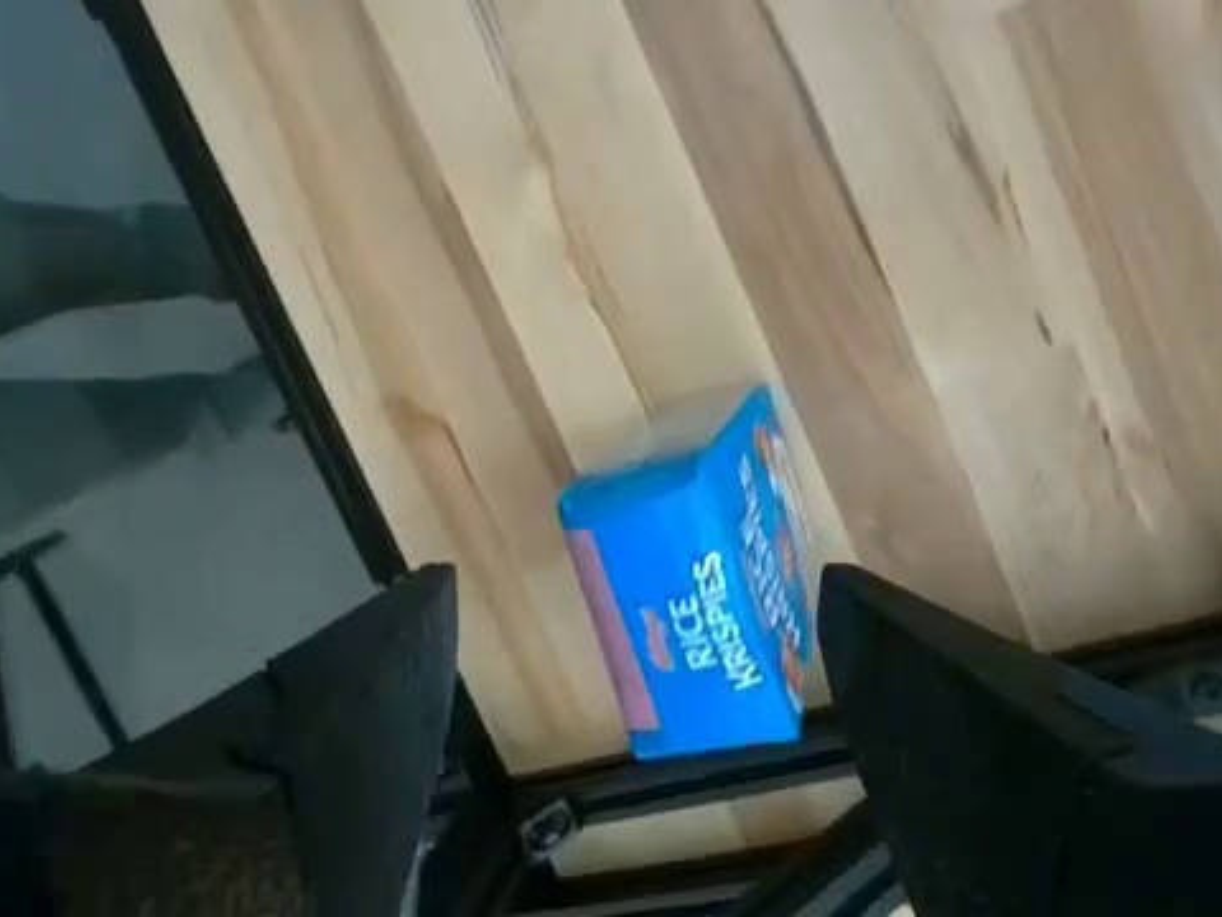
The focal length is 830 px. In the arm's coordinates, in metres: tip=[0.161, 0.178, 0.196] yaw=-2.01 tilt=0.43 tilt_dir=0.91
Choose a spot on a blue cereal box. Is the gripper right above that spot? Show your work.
Blue cereal box: at (686, 533)
Where the gripper would land: (829, 371)
Gap right in the picture ≈ -0.013 m
Gap up in the picture ≈ -0.018 m
Picture right, in the arm's axes = (cos(yaw), sin(yaw)) = (cos(-2.01), sin(-2.01)) = (-0.425, -0.905)
Picture up, in the arm's axes = (-sin(yaw), cos(yaw)) = (0.905, -0.425)
Move = gap right × picture right + gap up × picture up = -0.013 × (-0.425, -0.905) + (-0.018) × (0.905, -0.425) = (-0.011, 0.019) m
Target = tip + move = (0.161, 0.178) + (-0.011, 0.019) = (0.150, 0.197) m
Length of the move = √((-0.011)² + 0.019²) = 0.022 m
Lined up (within 0.02 m)? 0.022 ≥ 0.02, so no
